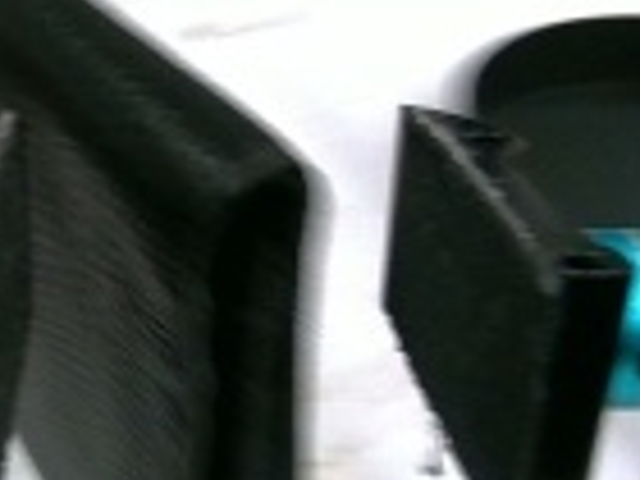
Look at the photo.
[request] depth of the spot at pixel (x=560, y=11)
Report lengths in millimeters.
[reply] 503
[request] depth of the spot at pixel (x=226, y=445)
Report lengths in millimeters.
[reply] 123
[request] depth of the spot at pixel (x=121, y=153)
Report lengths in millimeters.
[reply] 114
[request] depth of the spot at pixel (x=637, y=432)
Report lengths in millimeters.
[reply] 277
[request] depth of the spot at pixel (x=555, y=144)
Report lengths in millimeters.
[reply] 390
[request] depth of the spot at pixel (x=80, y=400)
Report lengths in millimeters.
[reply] 149
